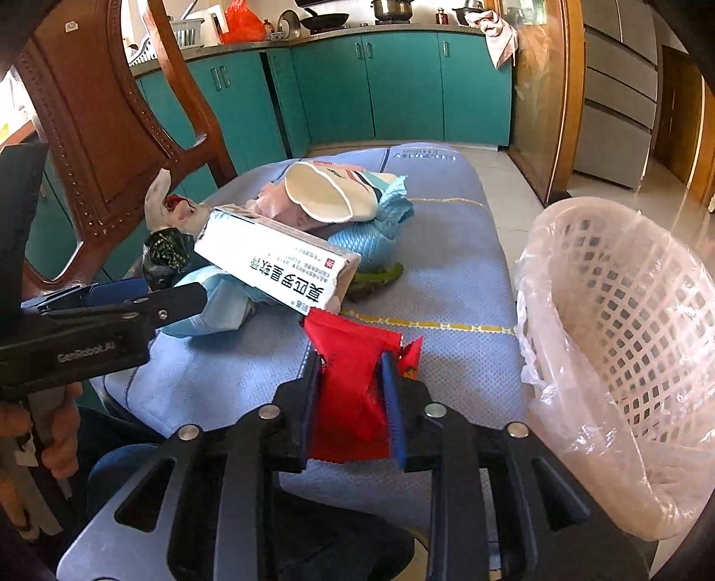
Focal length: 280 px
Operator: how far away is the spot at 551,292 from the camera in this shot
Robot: The range from the camera to the spot at 551,292 is 11.1 cm.
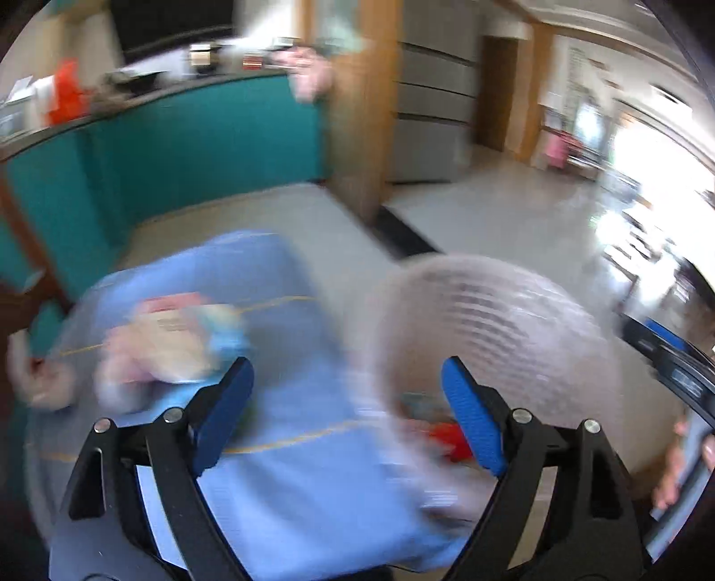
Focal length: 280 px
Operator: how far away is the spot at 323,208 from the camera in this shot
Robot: The range from the camera to the spot at 323,208 is 146.5 cm.
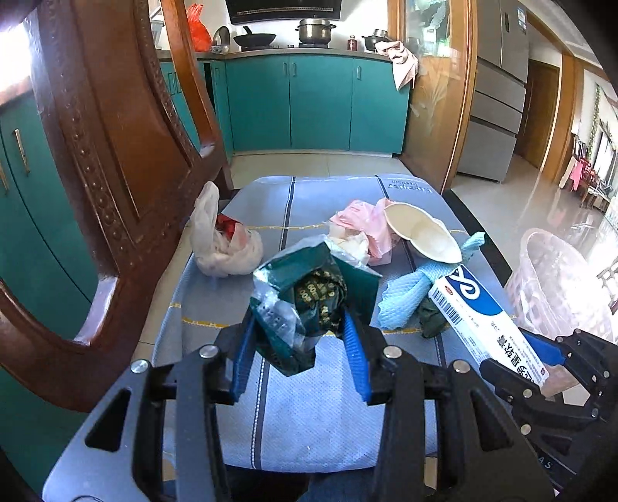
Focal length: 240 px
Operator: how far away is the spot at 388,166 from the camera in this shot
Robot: The range from the camera to the spot at 388,166 is 153.0 cm.
